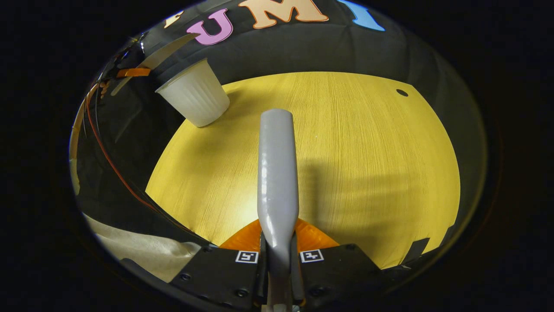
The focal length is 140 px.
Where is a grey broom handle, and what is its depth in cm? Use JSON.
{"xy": [277, 164], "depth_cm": 11.6}
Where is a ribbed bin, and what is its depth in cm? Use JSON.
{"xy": [194, 93], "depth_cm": 25.0}
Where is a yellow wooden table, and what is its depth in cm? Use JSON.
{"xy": [368, 164], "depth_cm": 18.1}
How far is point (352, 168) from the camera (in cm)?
18.6
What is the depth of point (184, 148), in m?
0.326
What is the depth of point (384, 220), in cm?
13.3
